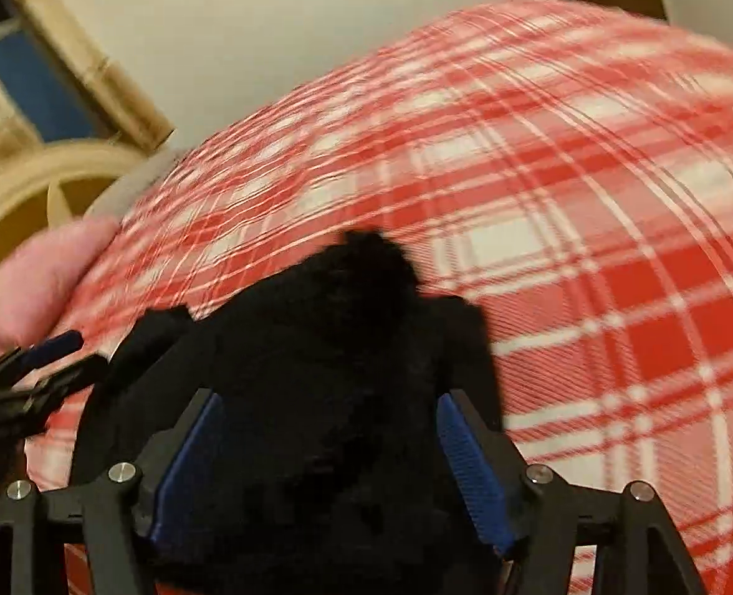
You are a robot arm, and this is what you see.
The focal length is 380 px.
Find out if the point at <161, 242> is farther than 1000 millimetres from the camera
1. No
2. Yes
1. No

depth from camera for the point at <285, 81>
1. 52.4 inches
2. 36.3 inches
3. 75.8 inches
3. 75.8 inches

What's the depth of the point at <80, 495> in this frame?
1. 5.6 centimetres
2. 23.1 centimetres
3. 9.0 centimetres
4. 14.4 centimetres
1. 5.6 centimetres

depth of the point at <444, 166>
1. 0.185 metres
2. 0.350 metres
2. 0.350 metres

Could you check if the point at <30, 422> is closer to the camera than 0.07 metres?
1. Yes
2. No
2. No

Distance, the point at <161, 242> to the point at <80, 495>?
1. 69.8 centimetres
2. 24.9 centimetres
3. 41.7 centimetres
1. 69.8 centimetres

